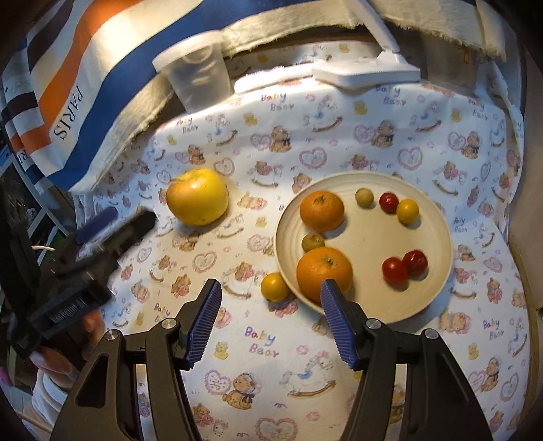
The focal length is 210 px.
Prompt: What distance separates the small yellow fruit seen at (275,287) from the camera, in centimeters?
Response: 18.6 centimeters.

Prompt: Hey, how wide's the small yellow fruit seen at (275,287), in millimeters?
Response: Around 25 millimeters across.

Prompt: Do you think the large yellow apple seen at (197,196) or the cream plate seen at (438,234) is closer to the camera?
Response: That would be the cream plate.

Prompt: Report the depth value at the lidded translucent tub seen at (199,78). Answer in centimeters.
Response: Roughly 20.9 centimeters.

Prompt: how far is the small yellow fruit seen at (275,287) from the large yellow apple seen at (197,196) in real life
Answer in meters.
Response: Roughly 0.155 meters.

